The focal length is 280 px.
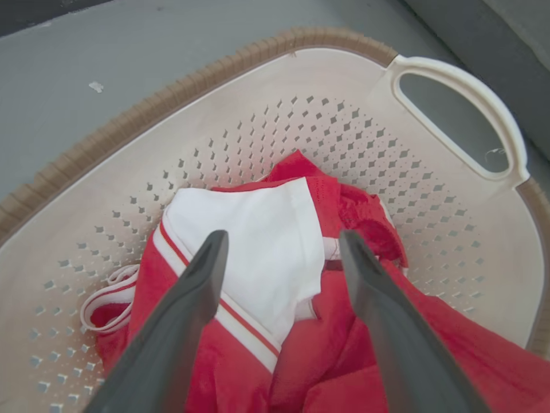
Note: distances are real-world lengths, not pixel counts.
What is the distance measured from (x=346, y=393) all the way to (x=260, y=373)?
0.177ft

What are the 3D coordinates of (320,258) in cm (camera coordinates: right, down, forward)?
(3.2, 3.7, 19.8)

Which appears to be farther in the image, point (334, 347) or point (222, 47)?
point (222, 47)

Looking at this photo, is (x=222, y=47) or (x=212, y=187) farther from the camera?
(x=222, y=47)

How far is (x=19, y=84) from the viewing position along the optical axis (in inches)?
11.00

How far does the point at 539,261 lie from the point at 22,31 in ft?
1.670

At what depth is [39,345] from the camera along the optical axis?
0.473ft

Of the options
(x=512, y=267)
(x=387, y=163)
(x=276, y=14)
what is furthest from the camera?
(x=276, y=14)

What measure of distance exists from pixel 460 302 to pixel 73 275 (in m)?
0.248

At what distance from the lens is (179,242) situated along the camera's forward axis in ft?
0.613

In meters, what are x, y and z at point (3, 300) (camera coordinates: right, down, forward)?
(-0.118, 0.041, 0.123)

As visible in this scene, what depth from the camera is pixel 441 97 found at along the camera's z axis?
1.264ft

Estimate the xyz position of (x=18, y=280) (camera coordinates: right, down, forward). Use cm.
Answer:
(-11.5, 3.3, 12.8)

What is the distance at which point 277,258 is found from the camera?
0.193m

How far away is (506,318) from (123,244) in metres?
0.241

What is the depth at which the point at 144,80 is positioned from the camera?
0.308 metres

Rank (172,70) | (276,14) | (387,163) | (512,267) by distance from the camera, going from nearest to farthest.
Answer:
(512,267) → (387,163) → (172,70) → (276,14)

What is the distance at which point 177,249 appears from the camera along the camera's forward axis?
0.609 feet

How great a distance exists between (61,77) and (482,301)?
42.5 centimetres

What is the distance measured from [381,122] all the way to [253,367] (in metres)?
0.190

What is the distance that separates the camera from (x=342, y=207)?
23.0cm

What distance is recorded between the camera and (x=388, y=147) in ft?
0.703
